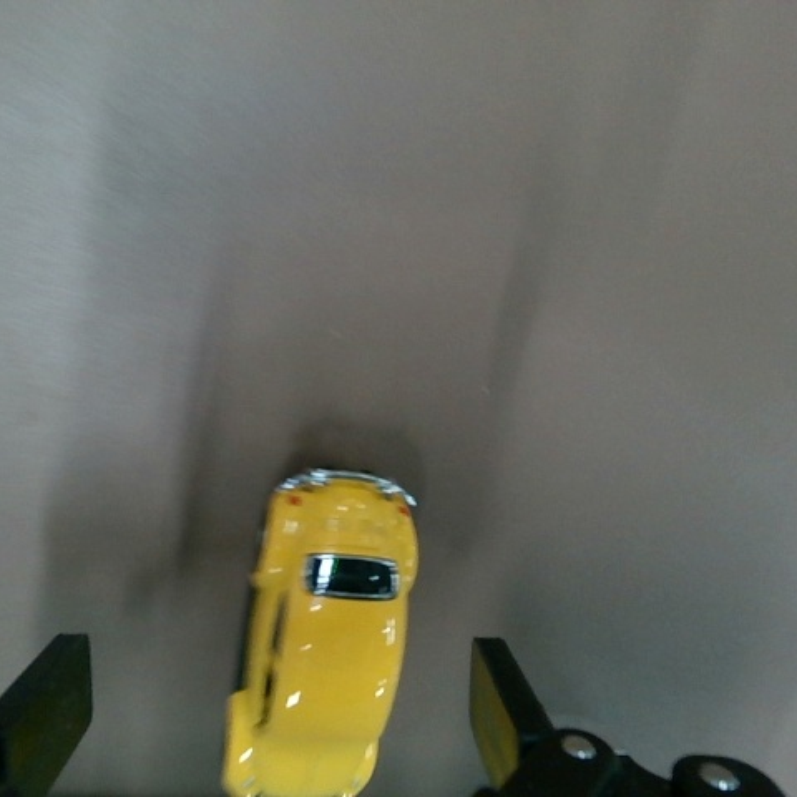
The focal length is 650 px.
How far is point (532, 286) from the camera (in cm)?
19.6
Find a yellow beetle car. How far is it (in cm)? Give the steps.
Location: (309, 706)
Opposite edges: (249, 625), (402, 653)
Apparent size = √((402 − 249)² + (653 − 625)²) = 156 px
Actual size ≈ 4.4 cm
Distance = focal length × actual size ÷ apparent size = 650 × 4.4 ÷ 156 = 18.3 cm
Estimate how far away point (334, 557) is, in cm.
17.3
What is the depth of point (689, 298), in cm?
20.7
